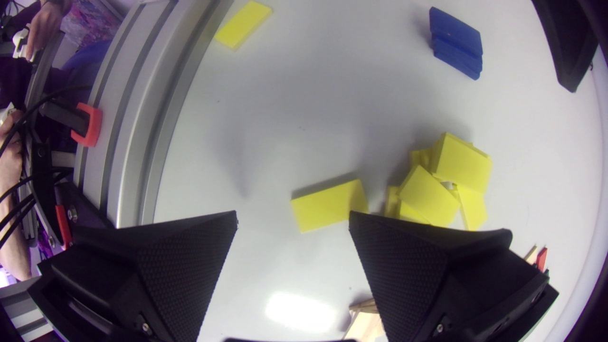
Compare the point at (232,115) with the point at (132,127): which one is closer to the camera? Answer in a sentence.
That's the point at (132,127).
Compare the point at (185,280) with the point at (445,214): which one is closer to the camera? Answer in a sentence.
That's the point at (185,280).
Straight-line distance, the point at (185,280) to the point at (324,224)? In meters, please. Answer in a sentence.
I'd say 0.082m.
